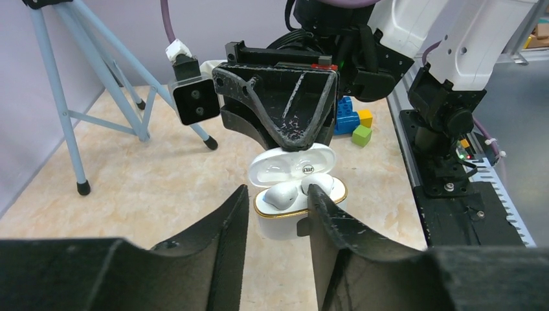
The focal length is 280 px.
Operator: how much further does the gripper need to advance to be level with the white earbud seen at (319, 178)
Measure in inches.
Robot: 0.3in
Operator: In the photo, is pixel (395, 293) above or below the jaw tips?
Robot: Below
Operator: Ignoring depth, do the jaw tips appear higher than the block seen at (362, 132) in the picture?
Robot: No
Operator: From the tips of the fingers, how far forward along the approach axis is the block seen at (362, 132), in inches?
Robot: 10.7in
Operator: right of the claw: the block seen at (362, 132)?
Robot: Yes
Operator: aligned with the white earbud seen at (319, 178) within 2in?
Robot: Yes
